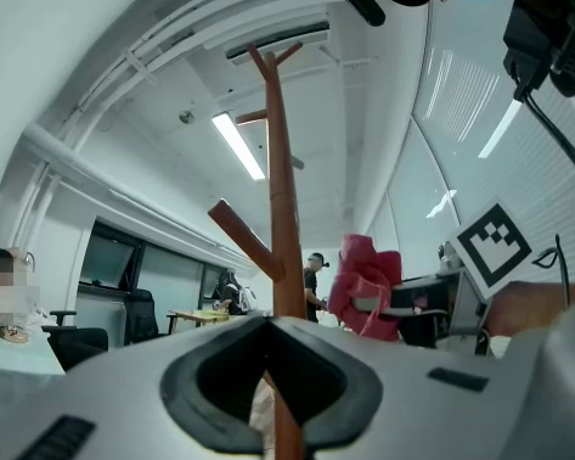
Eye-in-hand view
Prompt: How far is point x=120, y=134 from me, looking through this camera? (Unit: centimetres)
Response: 172.4cm

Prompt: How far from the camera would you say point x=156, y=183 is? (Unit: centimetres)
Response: 237.1cm

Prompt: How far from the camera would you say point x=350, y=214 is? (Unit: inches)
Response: 208.1in

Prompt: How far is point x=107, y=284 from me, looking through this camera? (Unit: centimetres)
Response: 200.9cm

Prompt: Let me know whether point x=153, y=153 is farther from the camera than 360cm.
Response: no

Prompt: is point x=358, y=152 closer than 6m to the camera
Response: yes

